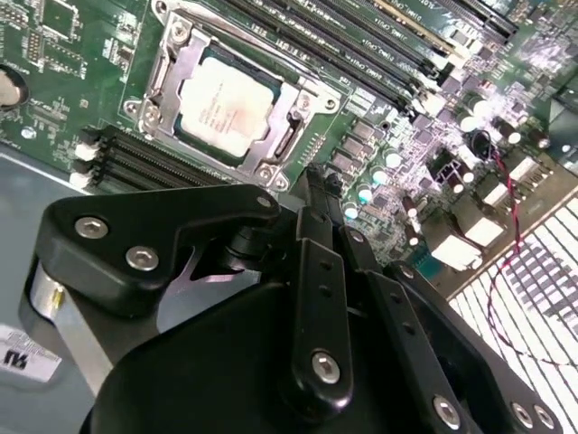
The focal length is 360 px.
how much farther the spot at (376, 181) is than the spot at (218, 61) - 1.2 in
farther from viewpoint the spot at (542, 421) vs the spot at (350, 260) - the spot at (350, 260)
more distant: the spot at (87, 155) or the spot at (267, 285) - the spot at (87, 155)
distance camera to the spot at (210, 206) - 3.8 in
